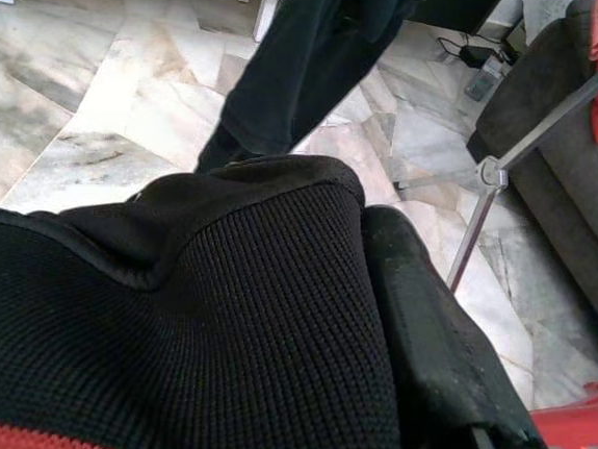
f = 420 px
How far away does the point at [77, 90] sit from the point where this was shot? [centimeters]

101.8 centimetres.

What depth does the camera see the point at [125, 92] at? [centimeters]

106.5 centimetres.

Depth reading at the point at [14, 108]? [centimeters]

93.0 centimetres.

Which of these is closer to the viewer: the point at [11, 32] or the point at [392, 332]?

The point at [392, 332].

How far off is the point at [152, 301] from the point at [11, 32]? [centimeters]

130.6 centimetres.

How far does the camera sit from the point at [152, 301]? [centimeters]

7.5 centimetres.

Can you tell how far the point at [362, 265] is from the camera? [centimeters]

6.6 centimetres.

